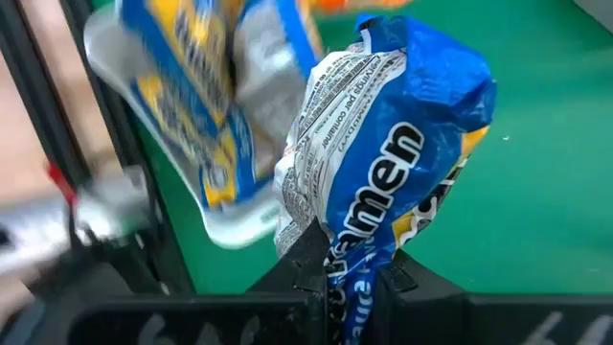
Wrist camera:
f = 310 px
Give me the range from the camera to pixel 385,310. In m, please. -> Roughly 0.060m.
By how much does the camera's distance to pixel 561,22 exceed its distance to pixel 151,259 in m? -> Roughly 0.129m.
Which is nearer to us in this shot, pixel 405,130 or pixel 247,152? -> Pixel 405,130.
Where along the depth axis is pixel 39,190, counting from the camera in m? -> Roughly 0.288m.
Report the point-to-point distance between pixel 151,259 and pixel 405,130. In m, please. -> Roughly 0.281m.
